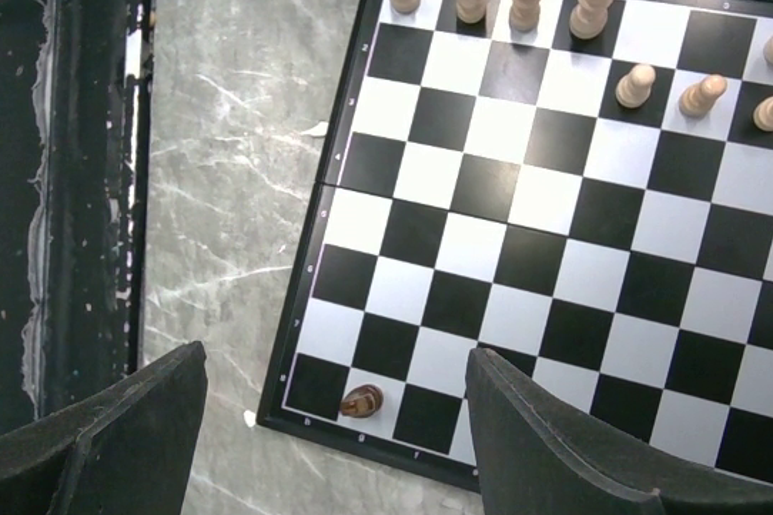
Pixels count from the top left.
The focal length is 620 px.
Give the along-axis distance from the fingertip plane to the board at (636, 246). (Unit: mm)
136 mm
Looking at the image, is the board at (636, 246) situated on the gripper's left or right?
right
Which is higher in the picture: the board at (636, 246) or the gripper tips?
the board at (636, 246)
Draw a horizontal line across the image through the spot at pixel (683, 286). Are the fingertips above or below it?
below
